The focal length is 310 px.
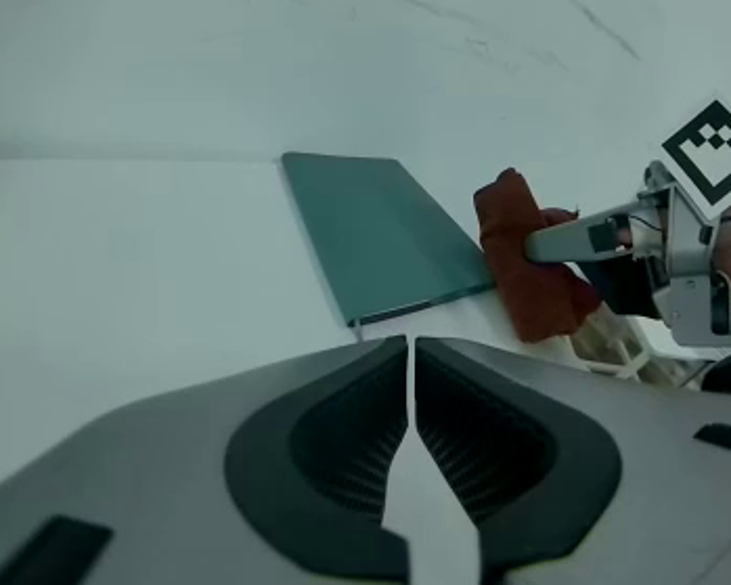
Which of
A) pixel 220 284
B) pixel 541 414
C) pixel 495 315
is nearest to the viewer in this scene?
pixel 541 414

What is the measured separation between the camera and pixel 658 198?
0.502ft

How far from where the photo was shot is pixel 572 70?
1.213 feet

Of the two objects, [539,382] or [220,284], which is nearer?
[539,382]

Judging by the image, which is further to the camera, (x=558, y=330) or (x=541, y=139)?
(x=541, y=139)

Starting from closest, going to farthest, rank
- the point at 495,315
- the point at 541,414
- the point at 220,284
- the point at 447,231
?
the point at 541,414 → the point at 220,284 → the point at 495,315 → the point at 447,231

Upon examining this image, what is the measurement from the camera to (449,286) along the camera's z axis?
0.26 meters

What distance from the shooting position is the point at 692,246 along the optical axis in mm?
134

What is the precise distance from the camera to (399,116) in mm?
345

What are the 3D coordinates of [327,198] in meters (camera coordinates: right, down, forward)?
(-0.038, -0.089, 0.295)

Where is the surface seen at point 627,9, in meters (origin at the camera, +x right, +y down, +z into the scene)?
(0.472, -0.478, 0.294)

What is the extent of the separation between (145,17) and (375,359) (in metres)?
0.33

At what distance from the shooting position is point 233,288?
219 millimetres

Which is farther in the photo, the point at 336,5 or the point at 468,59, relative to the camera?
the point at 468,59

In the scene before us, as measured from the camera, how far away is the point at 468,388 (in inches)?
3.41

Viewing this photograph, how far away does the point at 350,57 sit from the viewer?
27.1 centimetres

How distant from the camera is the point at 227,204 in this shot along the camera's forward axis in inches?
10.74

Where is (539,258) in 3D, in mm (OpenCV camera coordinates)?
(140, -21, 234)

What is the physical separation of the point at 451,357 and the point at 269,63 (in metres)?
0.31

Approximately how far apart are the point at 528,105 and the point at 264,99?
40.4 centimetres

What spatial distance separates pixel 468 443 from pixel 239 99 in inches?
13.10

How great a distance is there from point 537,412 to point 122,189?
0.33 meters

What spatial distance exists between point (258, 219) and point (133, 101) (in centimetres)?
17.2
